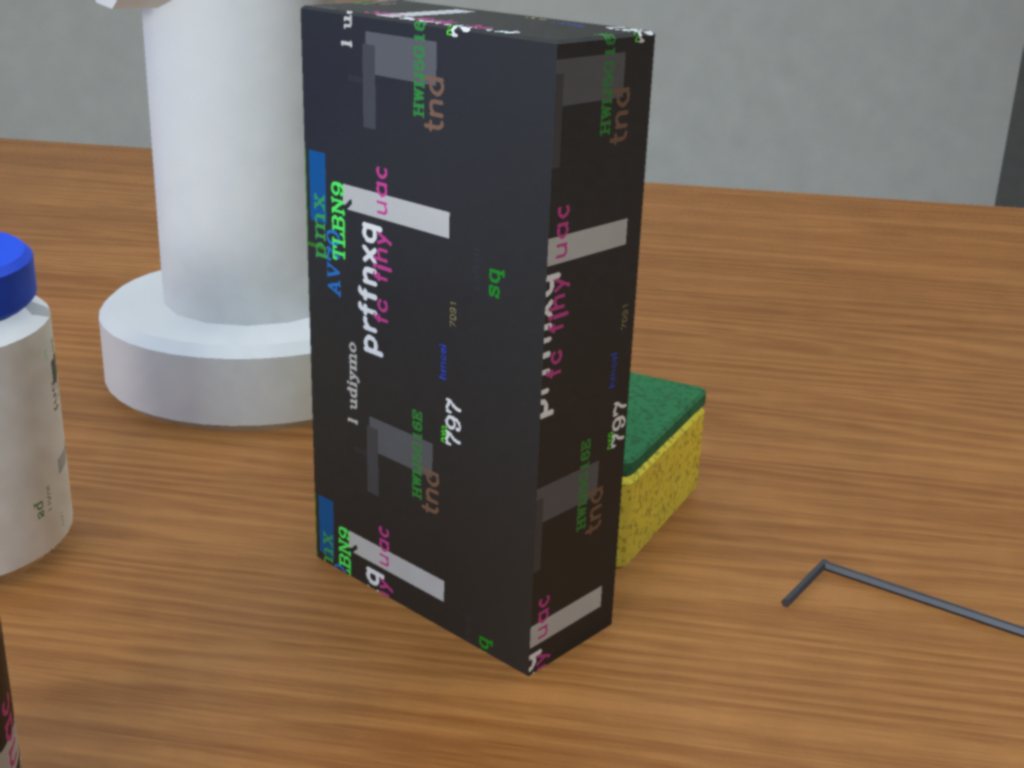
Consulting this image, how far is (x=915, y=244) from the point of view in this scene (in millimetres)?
762

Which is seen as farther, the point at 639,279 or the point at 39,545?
the point at 639,279

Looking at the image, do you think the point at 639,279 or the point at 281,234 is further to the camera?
the point at 639,279

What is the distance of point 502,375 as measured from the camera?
308 mm

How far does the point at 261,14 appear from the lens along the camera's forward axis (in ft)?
1.442

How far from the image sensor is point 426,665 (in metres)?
0.335

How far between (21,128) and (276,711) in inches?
151.69

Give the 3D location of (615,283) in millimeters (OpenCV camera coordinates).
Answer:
(26, -25, 310)

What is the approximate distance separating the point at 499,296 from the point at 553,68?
5.8 cm

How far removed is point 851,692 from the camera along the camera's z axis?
1.084 ft

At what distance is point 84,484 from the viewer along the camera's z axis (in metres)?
0.428

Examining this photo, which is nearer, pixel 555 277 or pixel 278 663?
pixel 555 277

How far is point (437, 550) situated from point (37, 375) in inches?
4.97

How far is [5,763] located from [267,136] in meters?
0.261

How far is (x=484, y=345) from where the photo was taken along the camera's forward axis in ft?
1.016

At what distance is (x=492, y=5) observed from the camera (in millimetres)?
3321

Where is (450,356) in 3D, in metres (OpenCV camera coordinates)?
(-0.016, -0.007, 0.319)
